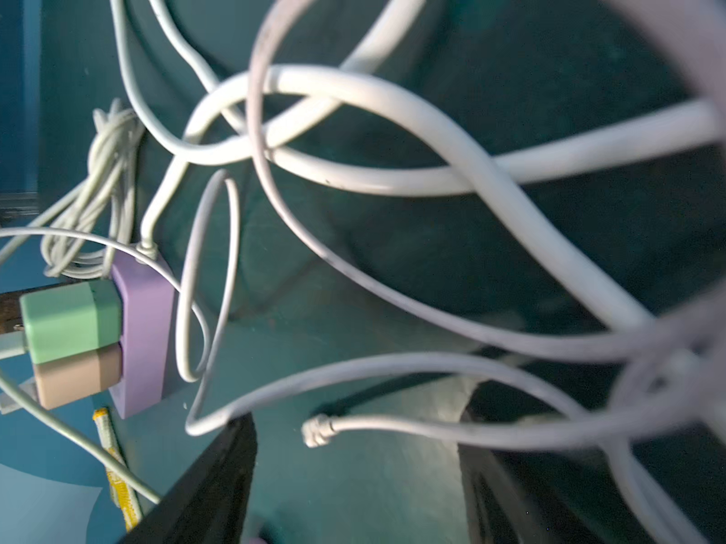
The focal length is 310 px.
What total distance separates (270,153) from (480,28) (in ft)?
0.23

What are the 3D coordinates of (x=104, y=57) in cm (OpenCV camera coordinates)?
(-20.2, -15.6, 22.1)

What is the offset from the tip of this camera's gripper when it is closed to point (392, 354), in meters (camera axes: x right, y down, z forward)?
(0.014, -0.018, 0.014)

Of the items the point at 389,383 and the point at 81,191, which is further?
the point at 81,191

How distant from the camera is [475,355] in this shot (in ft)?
0.31

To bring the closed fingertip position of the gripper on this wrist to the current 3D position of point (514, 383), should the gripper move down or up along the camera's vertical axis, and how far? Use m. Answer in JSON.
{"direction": "up", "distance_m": 0.018}

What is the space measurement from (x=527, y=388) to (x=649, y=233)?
0.139ft

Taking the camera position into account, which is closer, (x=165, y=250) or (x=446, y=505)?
(x=446, y=505)

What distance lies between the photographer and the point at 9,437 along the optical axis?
20.22 inches

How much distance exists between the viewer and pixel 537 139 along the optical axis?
7.2 cm

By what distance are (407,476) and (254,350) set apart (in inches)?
3.79

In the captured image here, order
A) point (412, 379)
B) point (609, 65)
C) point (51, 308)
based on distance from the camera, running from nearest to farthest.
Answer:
point (609, 65), point (412, 379), point (51, 308)

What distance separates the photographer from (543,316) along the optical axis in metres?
0.08

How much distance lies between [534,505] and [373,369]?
0.182ft

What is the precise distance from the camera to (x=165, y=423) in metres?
0.28

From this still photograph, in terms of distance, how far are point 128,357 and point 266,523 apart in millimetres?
149

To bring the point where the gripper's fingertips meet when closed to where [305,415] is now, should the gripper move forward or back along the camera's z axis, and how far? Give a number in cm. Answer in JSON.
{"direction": "forward", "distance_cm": 5.4}

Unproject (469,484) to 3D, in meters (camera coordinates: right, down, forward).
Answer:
(0.030, 0.055, 0.090)

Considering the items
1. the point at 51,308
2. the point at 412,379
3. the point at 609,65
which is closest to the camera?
the point at 609,65

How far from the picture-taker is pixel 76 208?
0.670 ft

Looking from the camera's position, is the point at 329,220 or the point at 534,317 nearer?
the point at 534,317

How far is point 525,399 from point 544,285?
0.03 metres

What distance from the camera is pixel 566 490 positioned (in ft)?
0.28

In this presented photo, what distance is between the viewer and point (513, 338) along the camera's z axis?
80 mm

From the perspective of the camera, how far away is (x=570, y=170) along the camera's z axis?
0.07 meters

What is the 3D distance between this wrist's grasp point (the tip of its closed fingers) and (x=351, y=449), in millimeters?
46

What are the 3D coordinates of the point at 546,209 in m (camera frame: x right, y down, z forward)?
(0.044, -0.014, 0.074)
